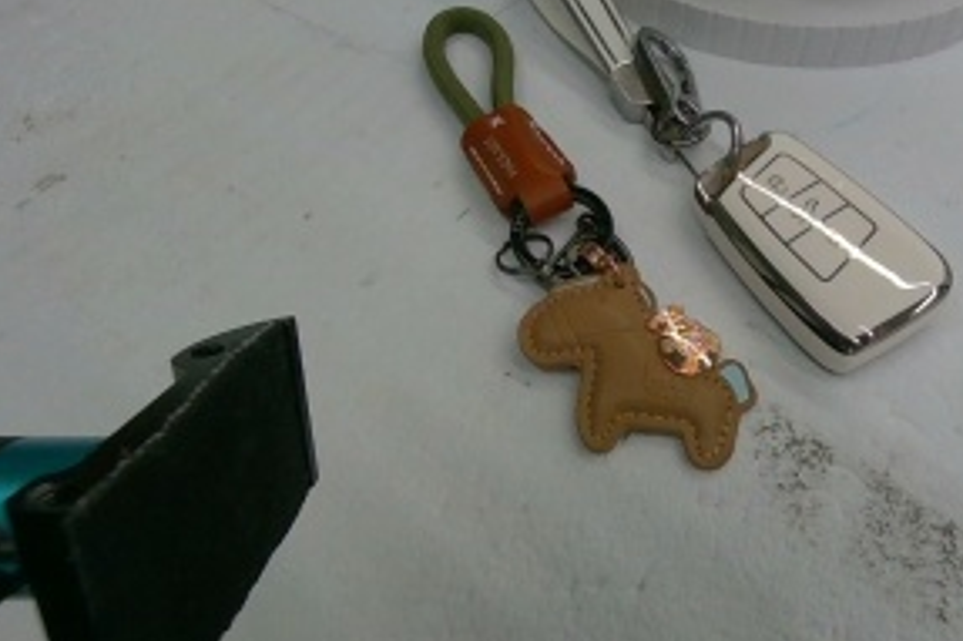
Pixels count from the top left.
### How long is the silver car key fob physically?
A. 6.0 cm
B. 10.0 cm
A.

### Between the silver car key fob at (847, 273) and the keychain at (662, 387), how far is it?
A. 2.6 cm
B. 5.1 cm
B.

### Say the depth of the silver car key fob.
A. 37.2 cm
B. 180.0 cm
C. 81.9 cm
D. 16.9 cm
D.

